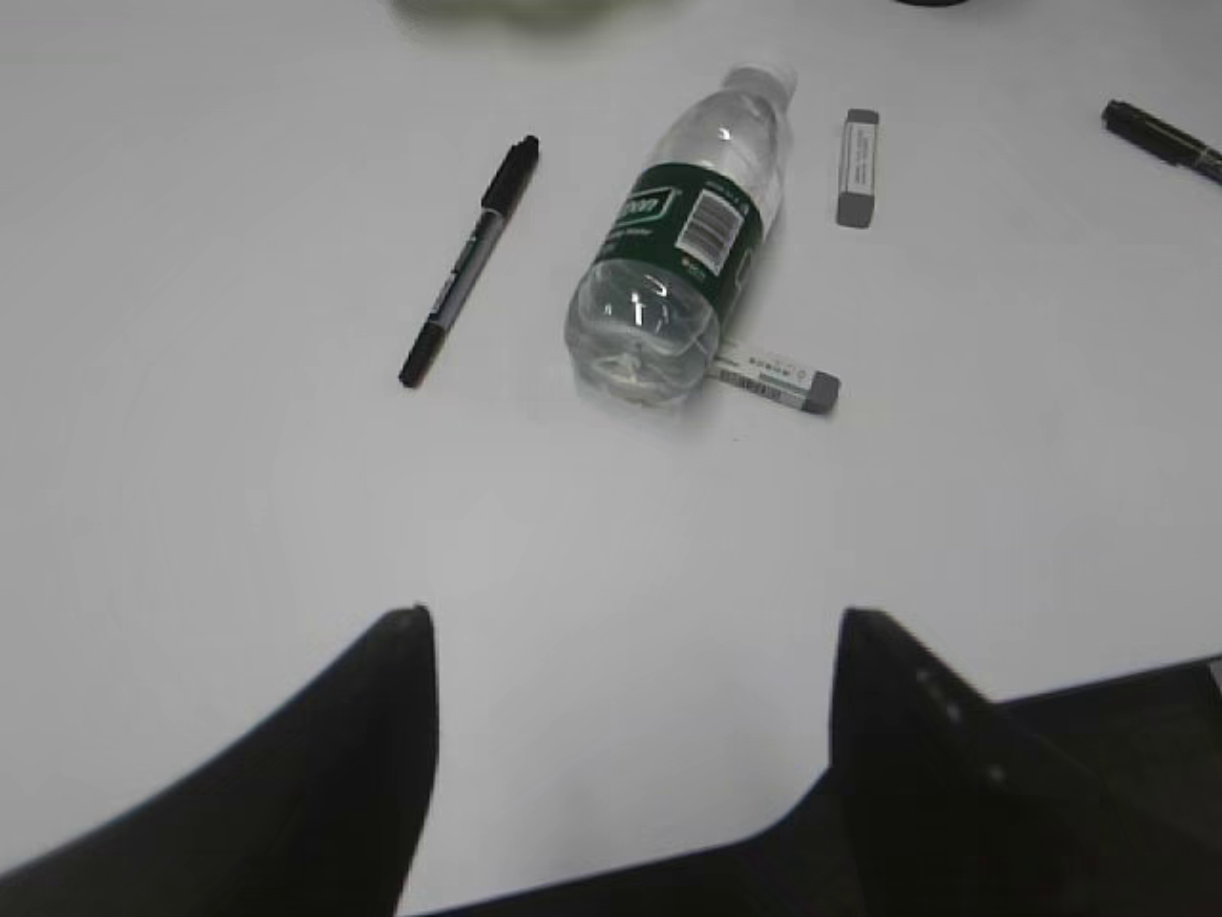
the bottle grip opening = 0.057 meters
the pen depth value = 0.406 meters
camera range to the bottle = 0.346 meters
